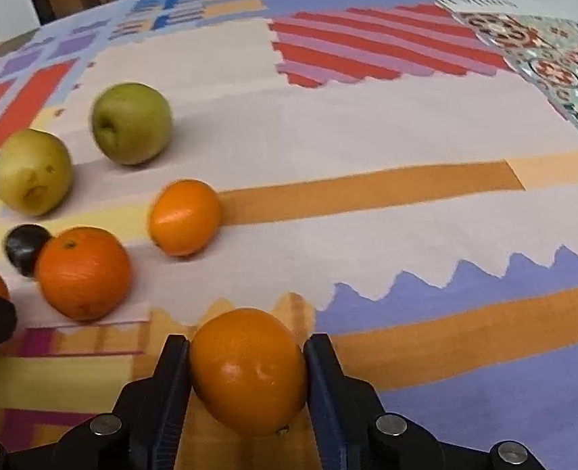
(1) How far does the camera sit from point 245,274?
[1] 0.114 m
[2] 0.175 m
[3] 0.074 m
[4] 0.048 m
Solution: 2
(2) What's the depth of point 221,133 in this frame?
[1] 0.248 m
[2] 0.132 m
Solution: 1
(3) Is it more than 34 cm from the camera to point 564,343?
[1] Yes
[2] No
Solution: 2
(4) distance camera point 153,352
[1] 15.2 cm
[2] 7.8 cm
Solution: 1
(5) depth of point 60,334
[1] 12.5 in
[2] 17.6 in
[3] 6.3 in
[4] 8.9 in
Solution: 3
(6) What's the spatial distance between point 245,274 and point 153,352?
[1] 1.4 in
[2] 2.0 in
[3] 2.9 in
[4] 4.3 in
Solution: 2
